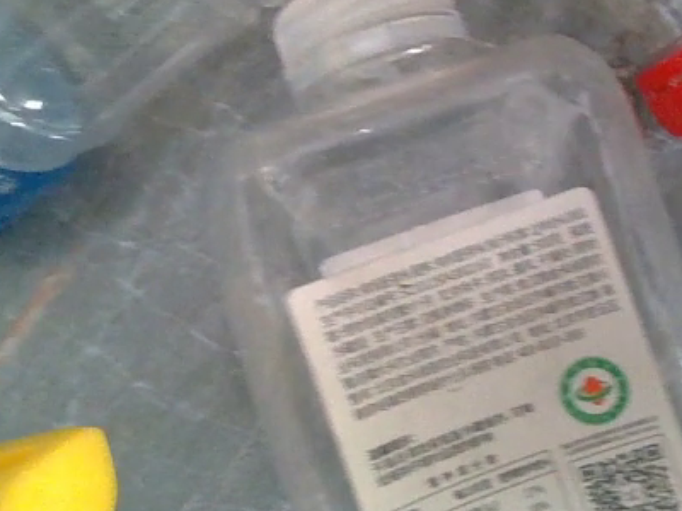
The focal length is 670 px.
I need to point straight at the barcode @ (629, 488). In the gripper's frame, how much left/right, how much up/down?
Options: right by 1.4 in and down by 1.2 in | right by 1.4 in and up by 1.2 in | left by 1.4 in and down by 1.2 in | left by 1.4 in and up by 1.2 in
right by 1.4 in and down by 1.2 in
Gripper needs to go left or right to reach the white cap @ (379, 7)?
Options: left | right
left
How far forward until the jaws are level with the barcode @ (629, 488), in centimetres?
1.8 cm
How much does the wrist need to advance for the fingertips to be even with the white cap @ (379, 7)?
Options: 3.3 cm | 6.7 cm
6.7 cm
